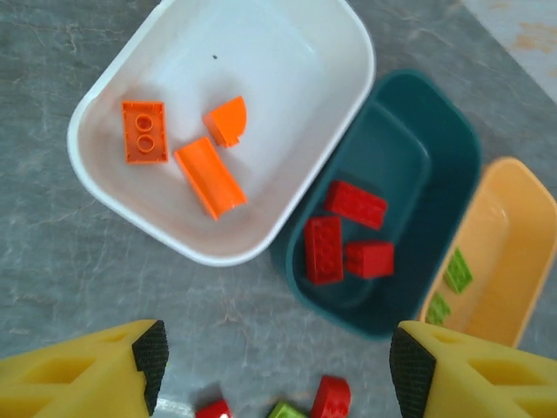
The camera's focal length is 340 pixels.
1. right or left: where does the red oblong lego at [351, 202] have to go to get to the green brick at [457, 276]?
Right
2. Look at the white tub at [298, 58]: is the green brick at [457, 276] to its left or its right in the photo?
Right
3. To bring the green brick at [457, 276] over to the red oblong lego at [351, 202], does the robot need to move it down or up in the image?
Up
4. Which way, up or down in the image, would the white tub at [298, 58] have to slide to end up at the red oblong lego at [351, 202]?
Down
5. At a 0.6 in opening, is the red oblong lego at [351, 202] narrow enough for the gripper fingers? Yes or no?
No
